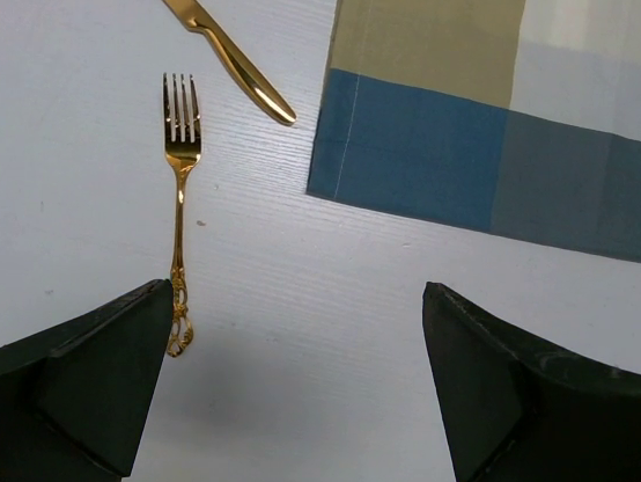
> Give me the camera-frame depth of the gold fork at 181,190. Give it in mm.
336 mm.
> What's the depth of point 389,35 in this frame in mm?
351 mm.
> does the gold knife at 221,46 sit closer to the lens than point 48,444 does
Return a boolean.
False
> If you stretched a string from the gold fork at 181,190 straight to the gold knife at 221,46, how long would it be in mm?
111 mm.
